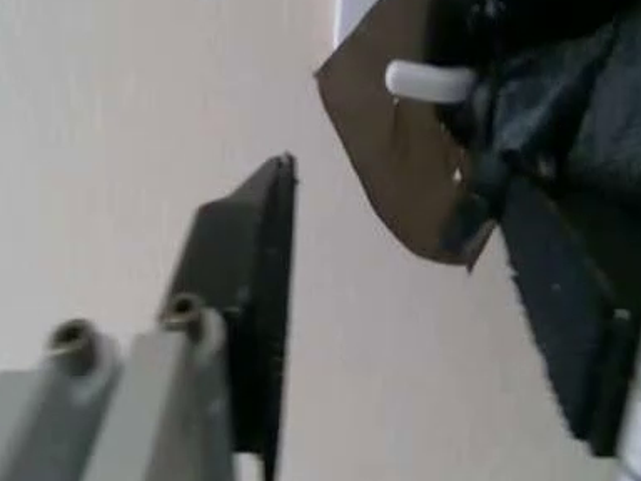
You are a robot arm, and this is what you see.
Determine whether point <519, 122> is positioned at a distance of less than 20 cm from the camera. Answer in JSON.
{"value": true}
Can you measure point <446, 49> to point <434, 116>? In cm, please. Answer in JSON.
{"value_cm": 1.4}
Work out how far point <504, 57> is from the camera's viewpoint. In cm, please. Answer in JSON.
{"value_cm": 13.3}
I want to know how far point <504, 57> is from point <519, 122>. In cm, please. Answer in JSON.
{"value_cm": 1.4}
Depth estimate for point <146, 391>, please. In cm, please. Answer in JSON.
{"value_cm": 7.5}
How far does point <434, 116> lie from the point of view of this shot? In cm, please. Answer in JSON.
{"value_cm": 14.8}
